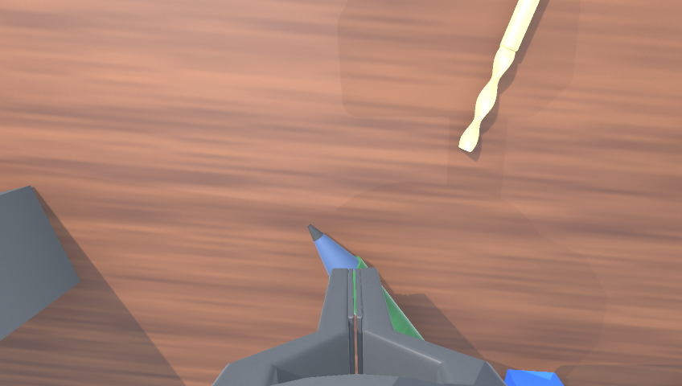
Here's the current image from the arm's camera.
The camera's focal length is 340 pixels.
Would the gripper still be short of the point at (592, 90) after advancing 5 centimeters in the direction it points? True or false?
Answer: False.
Would the gripper still be short of the point at (299, 285) after advancing 4.2 centimeters in the direction it points? True or false?
Answer: False.
Would the gripper still be short of the drill bit after advancing 5 centimeters in the direction it points? True or false?
Answer: False.
Would the gripper still be short of the point at (48, 203) after advancing 1.4 centimeters in the direction it points? True or false?
Answer: True.
Q: in the end effector's frame, how should the end effector translate to align with the drill bit? No need to be exact.
Answer: 4 centimeters to the right, then 7 centimeters up.
Tell me the sideways distance I'd have to cover to line up with the point at (299, 285). No need to be exact.
Answer: 2 centimeters to the left.
